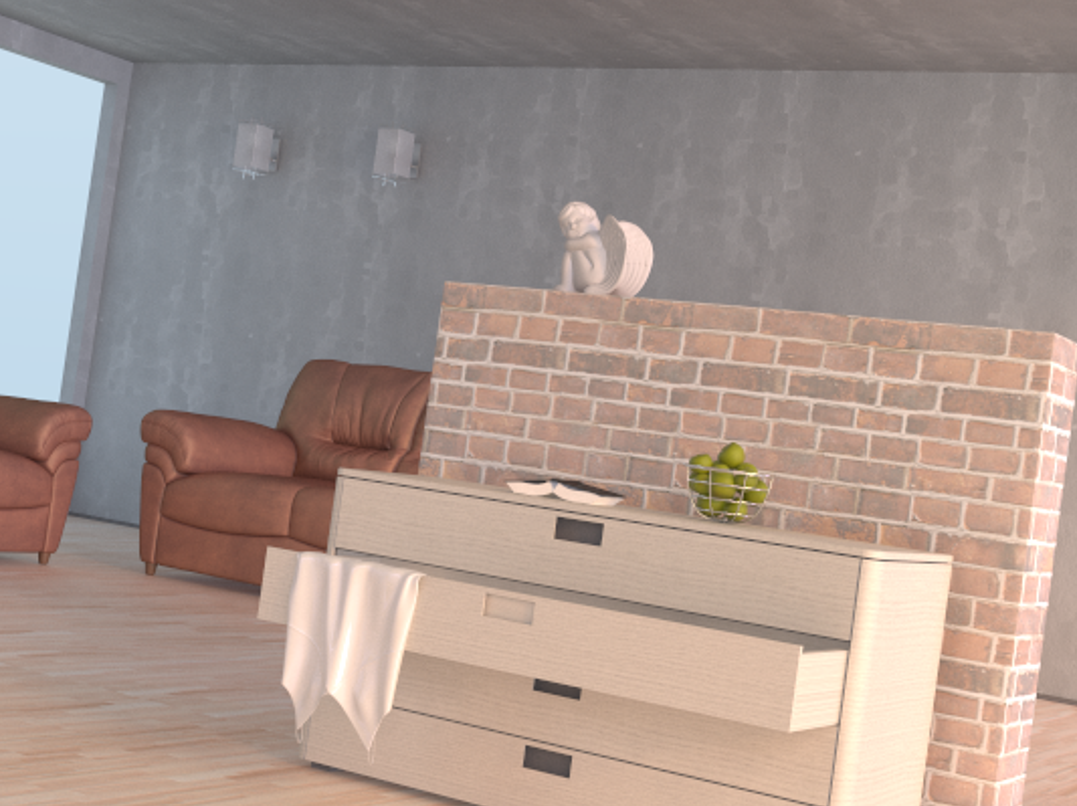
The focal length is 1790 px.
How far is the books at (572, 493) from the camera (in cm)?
357.8
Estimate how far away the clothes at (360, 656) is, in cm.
334.2
